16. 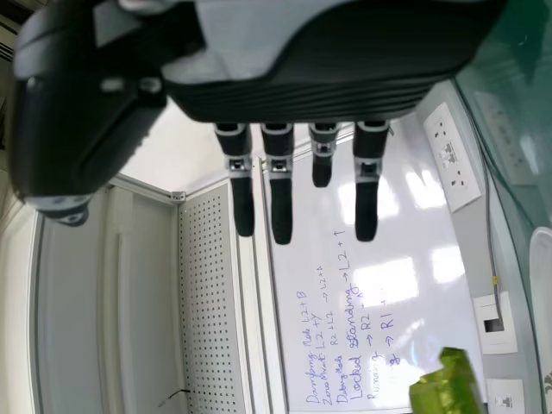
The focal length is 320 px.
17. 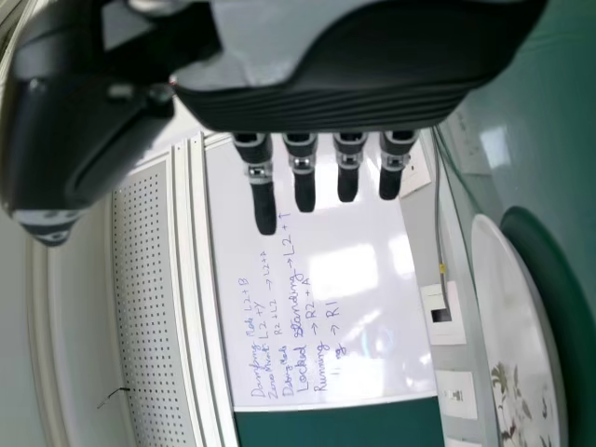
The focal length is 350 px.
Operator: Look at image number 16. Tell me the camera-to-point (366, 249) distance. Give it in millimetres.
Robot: 714 mm
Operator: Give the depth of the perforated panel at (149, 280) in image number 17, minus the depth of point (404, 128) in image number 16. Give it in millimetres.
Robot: 243 mm
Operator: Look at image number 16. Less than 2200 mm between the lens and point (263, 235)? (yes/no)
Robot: yes
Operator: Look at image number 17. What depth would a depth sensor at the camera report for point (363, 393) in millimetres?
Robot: 666 mm
